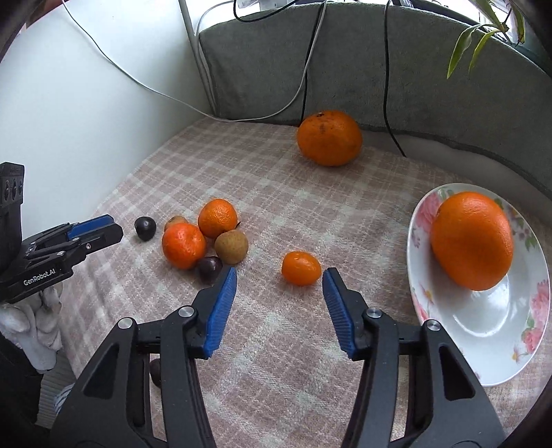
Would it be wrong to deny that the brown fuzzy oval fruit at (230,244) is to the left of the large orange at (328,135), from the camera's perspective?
yes
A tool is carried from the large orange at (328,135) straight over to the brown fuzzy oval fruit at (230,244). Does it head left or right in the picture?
left
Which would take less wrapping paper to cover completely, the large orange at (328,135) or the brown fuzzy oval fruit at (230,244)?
the brown fuzzy oval fruit
